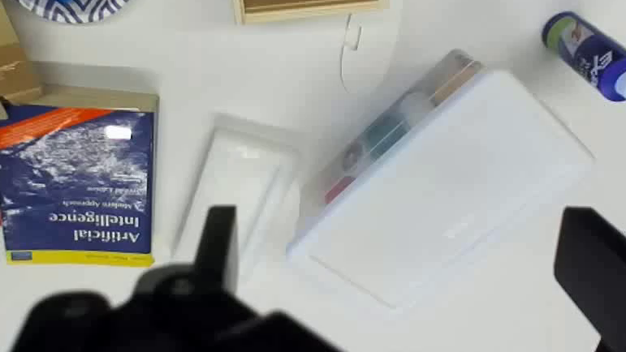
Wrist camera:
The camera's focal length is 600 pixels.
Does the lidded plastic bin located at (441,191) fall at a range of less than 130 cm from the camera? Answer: Yes.
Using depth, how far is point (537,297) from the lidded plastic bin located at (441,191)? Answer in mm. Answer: About 416 mm.
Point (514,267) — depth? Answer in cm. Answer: About 91.2 cm.
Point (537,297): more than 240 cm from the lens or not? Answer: No.
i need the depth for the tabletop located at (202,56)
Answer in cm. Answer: About 69.1 cm.
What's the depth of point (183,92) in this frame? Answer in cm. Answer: About 71.4 cm.
